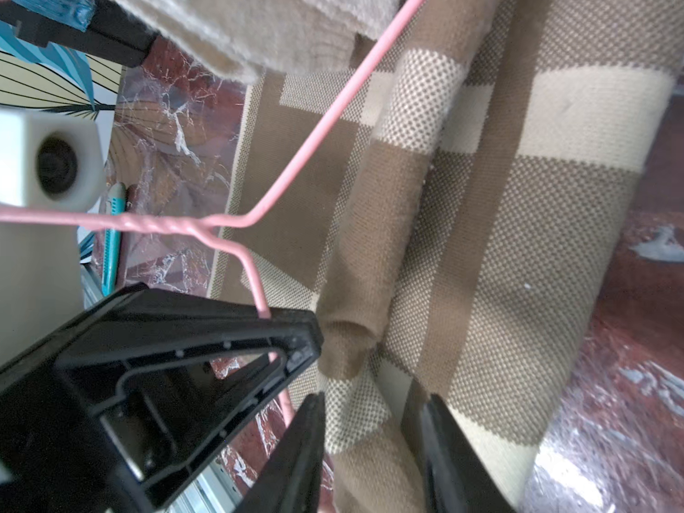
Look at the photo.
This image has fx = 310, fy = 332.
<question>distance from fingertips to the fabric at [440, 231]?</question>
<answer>Around 8.9 centimeters.</answer>
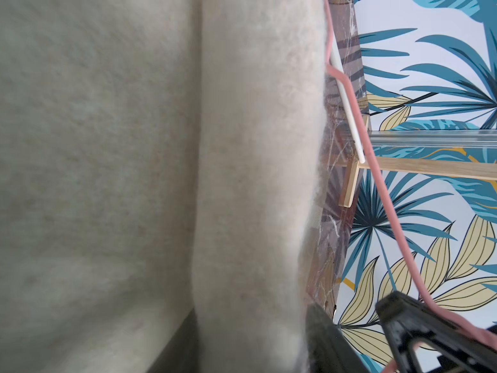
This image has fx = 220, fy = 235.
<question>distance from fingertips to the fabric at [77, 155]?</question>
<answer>Around 8.9 centimeters.</answer>
